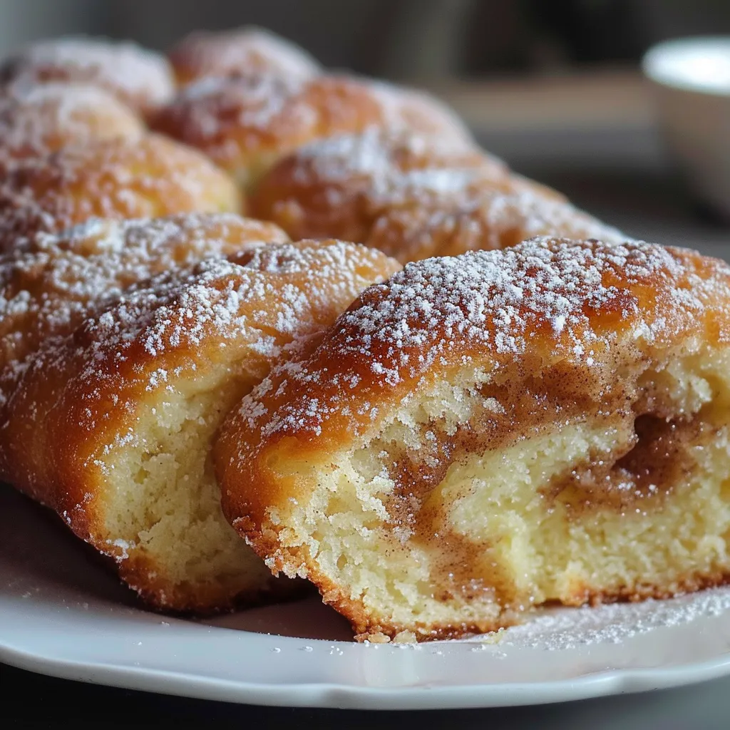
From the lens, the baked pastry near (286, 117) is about 17.9 in away.
